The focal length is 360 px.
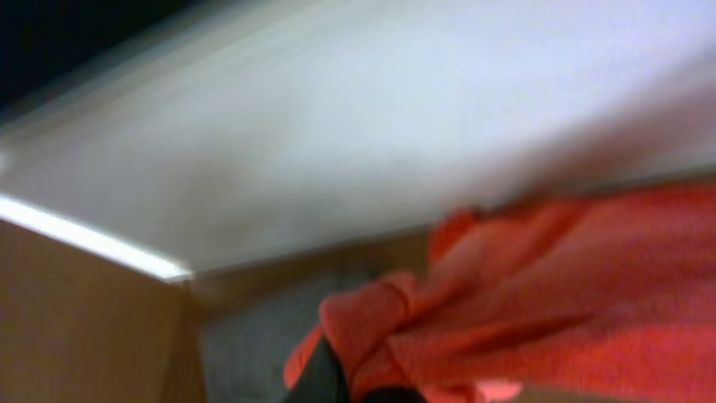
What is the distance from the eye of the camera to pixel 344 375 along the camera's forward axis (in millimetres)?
64

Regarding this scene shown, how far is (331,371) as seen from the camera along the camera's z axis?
0.209ft
